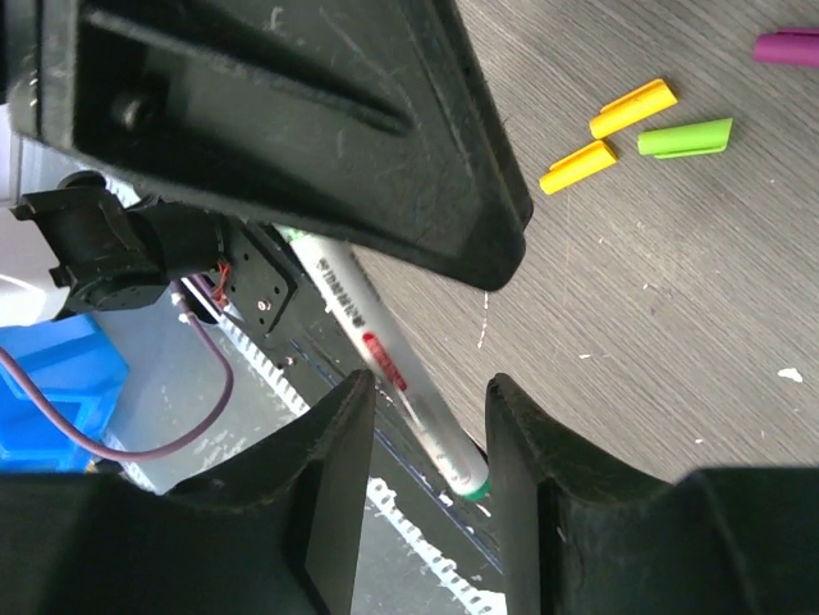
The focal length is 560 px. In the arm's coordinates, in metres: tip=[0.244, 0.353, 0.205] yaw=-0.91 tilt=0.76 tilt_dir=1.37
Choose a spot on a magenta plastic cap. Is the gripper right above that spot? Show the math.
Magenta plastic cap: pixel (815, 48)
Where the gripper would land: (426, 381)
Gap right in the image: about 0.077 m
Gap up in the image: about 0.096 m
Image right, in the arm's axes = (cos(yaw), sin(yaw)) = (cos(-0.91), sin(-0.91)) = (0.614, -0.790)
Image up, in the arm's axes = (-sin(yaw), cos(yaw)) = (0.790, 0.614)
Move = gap right * image right + gap up * image up = 0.077 * (0.614, -0.790) + 0.096 * (0.790, 0.614) = (0.123, -0.002) m
Goal = tip + move = (0.244, 0.353) + (0.123, -0.002) = (0.367, 0.351) m
Length of the move = sqrt(0.123^2 + (-0.002)^2) = 0.123 m
Lined up (within 0.02 m)? 0.123 >= 0.02, so no
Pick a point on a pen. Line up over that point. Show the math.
Pen: pixel (325, 255)
Where the gripper would land: (426, 381)
Gap right in the image: about -0.008 m
Gap up in the image: about 0.038 m
Image right, in the arm's axes = (cos(yaw), sin(yaw)) = (cos(-0.91), sin(-0.91)) = (0.614, -0.790)
Image up, in the arm's axes = (-sin(yaw), cos(yaw)) = (0.790, 0.614)
Move = gap right * image right + gap up * image up = -0.008 * (0.614, -0.790) + 0.038 * (0.790, 0.614) = (0.025, 0.030) m
Goal = tip + move = (0.244, 0.353) + (0.025, 0.030) = (0.269, 0.383) m
Length of the move = sqrt(0.025^2 + 0.030^2) = 0.039 m
Lined up already (within 0.02 m)? 0.039 >= 0.02, so no
